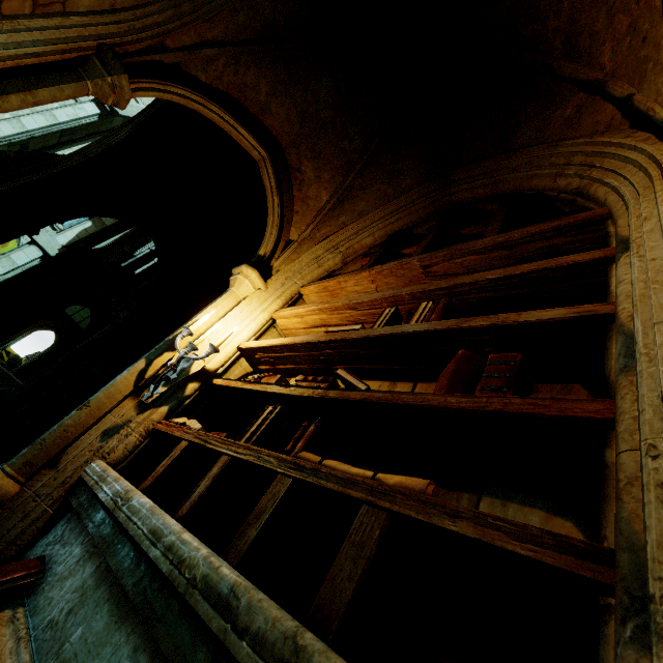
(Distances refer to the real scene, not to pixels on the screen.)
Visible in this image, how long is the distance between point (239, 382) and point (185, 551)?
1.50 meters

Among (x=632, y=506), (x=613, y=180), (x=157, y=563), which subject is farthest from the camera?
(x=613, y=180)

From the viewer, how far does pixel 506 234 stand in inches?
102

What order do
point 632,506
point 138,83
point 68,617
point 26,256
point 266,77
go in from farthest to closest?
point 26,256 > point 266,77 > point 138,83 > point 68,617 > point 632,506

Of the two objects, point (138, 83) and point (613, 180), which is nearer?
point (613, 180)

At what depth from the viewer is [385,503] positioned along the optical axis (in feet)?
4.08

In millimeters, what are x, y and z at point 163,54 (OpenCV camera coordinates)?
(-1784, -2937, 3514)

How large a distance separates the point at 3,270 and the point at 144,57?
13.4 m

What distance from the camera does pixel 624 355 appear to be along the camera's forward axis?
3.92ft

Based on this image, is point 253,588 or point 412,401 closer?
point 253,588

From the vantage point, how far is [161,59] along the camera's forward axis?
353cm

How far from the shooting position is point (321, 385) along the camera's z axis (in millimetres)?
2176

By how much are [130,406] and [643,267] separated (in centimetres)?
362

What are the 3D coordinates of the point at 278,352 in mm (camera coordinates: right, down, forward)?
(-510, 203, 3166)

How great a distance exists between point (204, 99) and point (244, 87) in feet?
2.11

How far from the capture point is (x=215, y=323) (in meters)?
3.66

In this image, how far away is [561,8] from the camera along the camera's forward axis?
2.99 m

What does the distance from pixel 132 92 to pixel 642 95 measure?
4.26 meters

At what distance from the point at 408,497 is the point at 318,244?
12.4ft

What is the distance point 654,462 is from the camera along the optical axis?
84 cm

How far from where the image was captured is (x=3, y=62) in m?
2.55

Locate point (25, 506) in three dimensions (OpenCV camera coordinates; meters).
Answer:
(-2.25, 1.28, 2.43)

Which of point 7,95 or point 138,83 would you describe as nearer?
point 7,95
